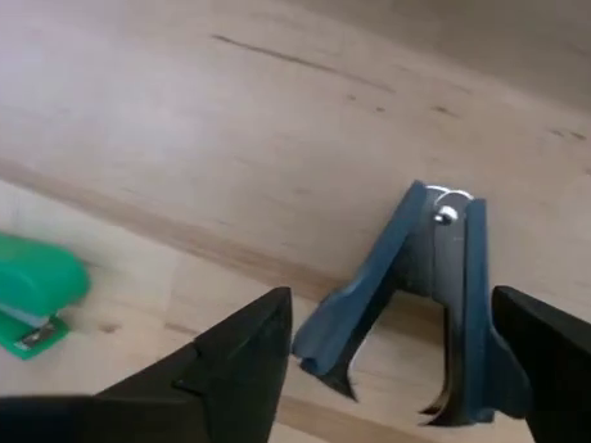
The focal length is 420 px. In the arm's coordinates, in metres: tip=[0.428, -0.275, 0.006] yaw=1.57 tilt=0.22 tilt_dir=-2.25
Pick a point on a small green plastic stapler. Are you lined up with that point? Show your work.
Small green plastic stapler: pixel (7, 289)
Where the gripper would land: (396, 303)
Offset right in the image ≈ -0.102 m
Offset up in the image ≈ 0.004 m
Image right, in the arm's axes = (cos(yaw), sin(yaw)) = (cos(1.57), sin(1.57)) = (0.001, 1.000)
Image up, in the arm's axes = (-sin(yaw), cos(yaw)) = (-1.000, 0.001)
Move = offset right × image right + offset up × image up = -0.102 × (0.001, 1.000) + 0.004 × (-1.000, 0.001) = (-0.004, -0.102) m
New position = tip + move = (0.428, -0.275) + (-0.004, -0.102) = (0.424, -0.377) m
Distance to move = √((-0.004)² + (-0.102)²) = 0.102 m
Lined up (within 0.02 m)? 0.102 ≥ 0.02, so no
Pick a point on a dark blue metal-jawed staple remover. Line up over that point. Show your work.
Dark blue metal-jawed staple remover: pixel (449, 263)
Where the gripper would land: (396, 303)
Offset right in the image ≈ 0.012 m
Offset up in the image ≈ 0.014 m
Image right, in the arm's axes = (cos(yaw), sin(yaw)) = (cos(1.57), sin(1.57)) = (0.001, 1.000)
Image up, in the arm's axes = (-sin(yaw), cos(yaw)) = (-1.000, 0.001)
Move = offset right × image right + offset up × image up = 0.012 × (0.001, 1.000) + 0.014 × (-1.000, 0.001) = (-0.014, 0.012) m
New position = tip + move = (0.428, -0.275) + (-0.014, 0.012) = (0.414, -0.263) m
Distance to move = √((-0.014)² + 0.012²) = 0.018 m
Lined up before moving (within 0.02 m)? 0.018 < 0.02, so yes
